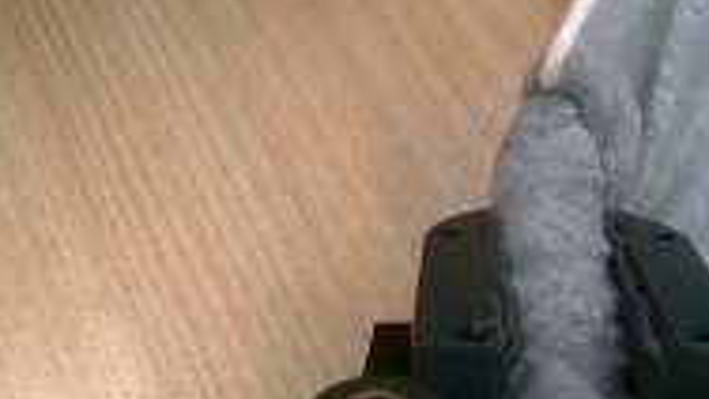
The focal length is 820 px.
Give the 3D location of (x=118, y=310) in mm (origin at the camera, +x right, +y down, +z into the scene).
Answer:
(-34, 17, 127)

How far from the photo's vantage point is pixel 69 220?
13.5 cm

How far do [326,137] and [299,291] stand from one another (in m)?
0.029

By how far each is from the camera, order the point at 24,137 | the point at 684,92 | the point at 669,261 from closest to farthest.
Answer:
1. the point at 669,261
2. the point at 684,92
3. the point at 24,137

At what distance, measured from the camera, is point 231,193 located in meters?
0.136

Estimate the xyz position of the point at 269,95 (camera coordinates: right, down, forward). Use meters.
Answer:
(-0.014, -0.018, 0.146)

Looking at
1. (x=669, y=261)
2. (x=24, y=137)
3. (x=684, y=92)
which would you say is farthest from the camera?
(x=24, y=137)

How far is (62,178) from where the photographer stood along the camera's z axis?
0.454 feet

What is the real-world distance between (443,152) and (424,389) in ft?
0.228

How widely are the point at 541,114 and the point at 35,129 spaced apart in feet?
0.271

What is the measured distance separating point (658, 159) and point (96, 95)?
93mm

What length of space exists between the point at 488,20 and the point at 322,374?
7.4 centimetres

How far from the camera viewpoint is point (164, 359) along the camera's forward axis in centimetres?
12.2

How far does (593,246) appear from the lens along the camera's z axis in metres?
0.098

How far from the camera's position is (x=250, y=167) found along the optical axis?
0.455 ft

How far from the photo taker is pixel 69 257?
0.431 ft

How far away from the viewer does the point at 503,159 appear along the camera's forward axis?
113mm

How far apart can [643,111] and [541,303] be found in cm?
4.0

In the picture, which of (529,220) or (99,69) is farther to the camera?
(99,69)

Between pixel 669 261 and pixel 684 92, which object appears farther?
pixel 684 92

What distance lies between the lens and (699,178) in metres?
0.118

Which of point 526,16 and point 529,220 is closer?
point 529,220

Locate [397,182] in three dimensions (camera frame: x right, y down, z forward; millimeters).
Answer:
(8, -3, 137)
